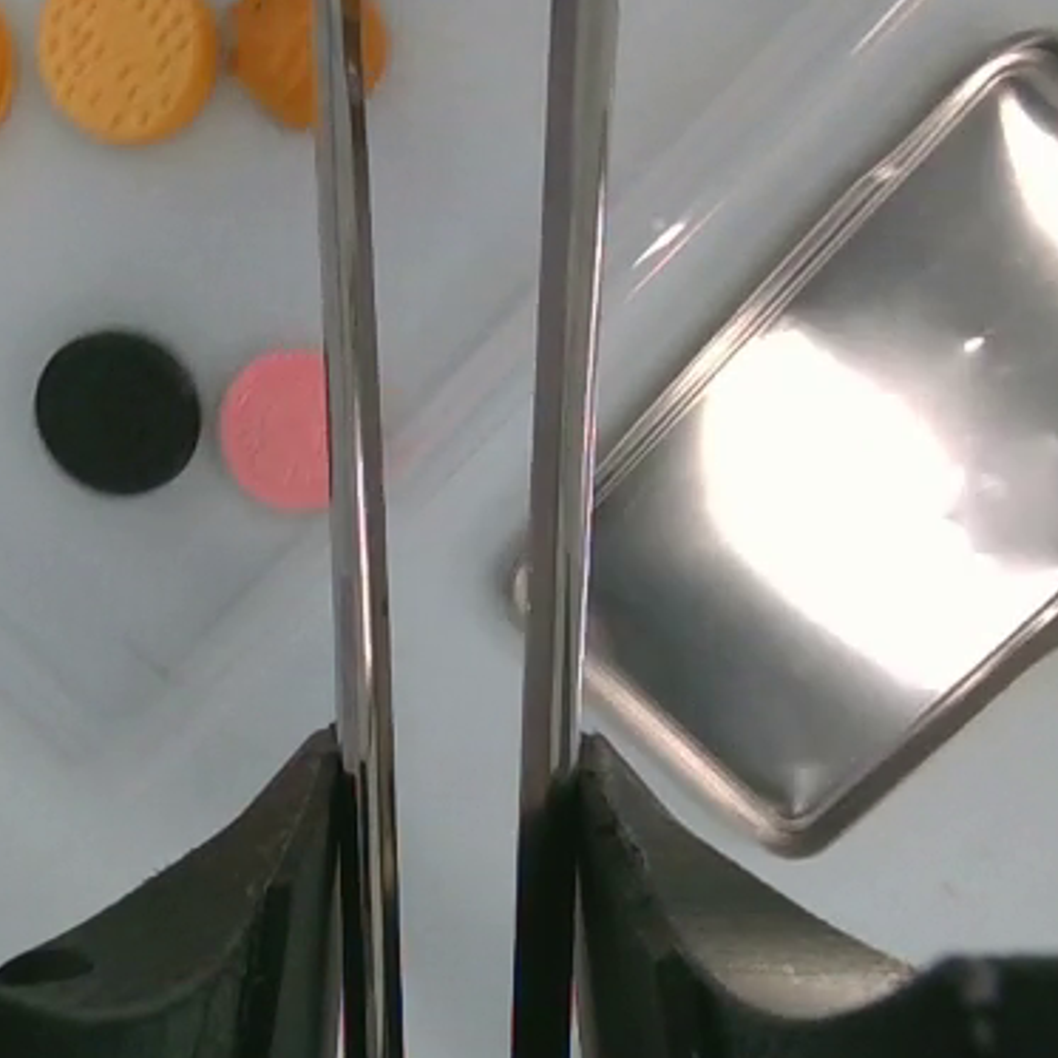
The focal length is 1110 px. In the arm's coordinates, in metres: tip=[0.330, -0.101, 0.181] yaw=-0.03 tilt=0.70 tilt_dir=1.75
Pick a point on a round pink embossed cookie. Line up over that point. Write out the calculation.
Round pink embossed cookie: at (273, 415)
Where the gripper would land: (570, 573)
Offset right in the image ≈ -0.082 m
Offset up in the image ≈ 0.044 m
Image right, in the arm's axes = (cos(yaw), sin(yaw)) = (cos(-0.03), sin(-0.03)) = (1.000, -0.030)
Image up, in the arm's axes = (-sin(yaw), cos(yaw)) = (0.030, 1.000)
Move = offset right · image right + offset up · image up = -0.082 · (1.000, -0.030) + 0.044 · (0.030, 1.000) = (-0.081, 0.046) m
New position = tip + move = (0.330, -0.101) + (-0.081, 0.046) = (0.249, -0.055) m
Length of the move = √((-0.081)² + 0.046²) = 0.093 m
Already lined up (within 0.02 m)? 0.093 ≥ 0.02, so no
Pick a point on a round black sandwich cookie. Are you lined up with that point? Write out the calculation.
Round black sandwich cookie: at (114, 395)
Where the gripper would land: (570, 573)
Offset right in the image ≈ -0.127 m
Offset up in the image ≈ 0.050 m
Image right, in the arm's axes = (cos(yaw), sin(yaw)) = (cos(-0.03), sin(-0.03)) = (1.000, -0.030)
Image up, in the arm's axes = (-sin(yaw), cos(yaw)) = (0.030, 1.000)
Move = offset right · image right + offset up · image up = -0.127 · (1.000, -0.030) + 0.050 · (0.030, 1.000) = (-0.126, 0.054) m
New position = tip + move = (0.330, -0.101) + (-0.126, 0.054) = (0.204, -0.047) m
Length of the move = √((-0.126)² + 0.054²) = 0.137 m
Lined up (within 0.02 m)? 0.137 ≥ 0.02, so no
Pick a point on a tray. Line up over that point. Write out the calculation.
Tray: at (1022, 353)
Where the gripper would land: (570, 573)
Offset right in the image ≈ 0.115 m
Offset up in the image ≈ 0.059 m
Image right, in the arm's axes = (cos(yaw), sin(yaw)) = (cos(-0.03), sin(-0.03)) = (1.000, -0.030)
Image up, in the arm's axes = (-sin(yaw), cos(yaw)) = (0.030, 1.000)
Move = offset right · image right + offset up · image up = 0.115 · (1.000, -0.030) + 0.059 · (0.030, 1.000) = (0.117, 0.056) m
New position = tip + move = (0.330, -0.101) + (0.117, 0.056) = (0.447, -0.045) m
Length of the move = √(0.117² + 0.056²) = 0.130 m
Already lined up (within 0.02 m)? 0.130 ≥ 0.02, so no
